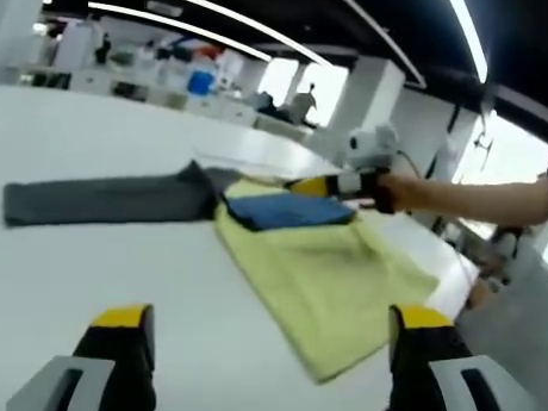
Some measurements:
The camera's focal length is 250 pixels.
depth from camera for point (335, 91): Point (335, 91) has a depth from the camera of 5.0 m.
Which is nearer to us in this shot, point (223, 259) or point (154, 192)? When point (223, 259) and point (154, 192) are compared by distance to the camera, the closer is point (223, 259).
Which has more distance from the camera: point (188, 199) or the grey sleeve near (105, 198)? Checking the grey sleeve near (105, 198) against point (188, 199), the farther from the camera turns out to be point (188, 199).
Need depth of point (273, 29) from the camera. Relative to the camera, point (273, 29) sits at a depth of 4.6 m.
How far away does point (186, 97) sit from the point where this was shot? From the lens, point (186, 97) is about 2.2 m away.
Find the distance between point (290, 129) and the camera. The camera's distance to point (290, 129) comes out to 3.0 m.
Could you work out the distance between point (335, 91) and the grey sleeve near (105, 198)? Point (335, 91) and the grey sleeve near (105, 198) are 5.6 m apart.
